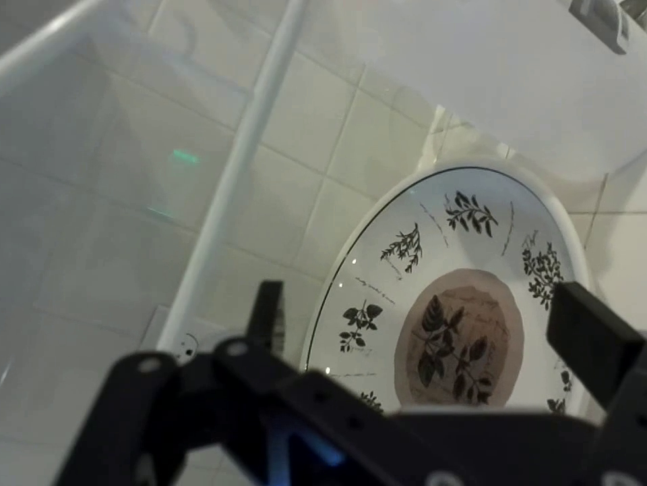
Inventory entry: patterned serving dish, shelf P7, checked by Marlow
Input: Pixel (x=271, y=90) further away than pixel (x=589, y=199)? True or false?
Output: True.
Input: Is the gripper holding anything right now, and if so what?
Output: Nothing that I can see
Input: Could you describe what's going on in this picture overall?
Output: A black gripper is over a round white dish with dark leafy sprigs around its inside and a brownish patch with a plant in the middle. Behind it are pale tiles, a long white bar and a large smooth white surface. The picture looks dim and a little blurry.
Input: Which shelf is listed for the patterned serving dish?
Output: The patterned serving dish is listed on shelf P7.
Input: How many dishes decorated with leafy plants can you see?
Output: There is one dish decorated with leafy plants.
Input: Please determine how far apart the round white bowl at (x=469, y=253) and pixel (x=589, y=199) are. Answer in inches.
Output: ~4.5 in.
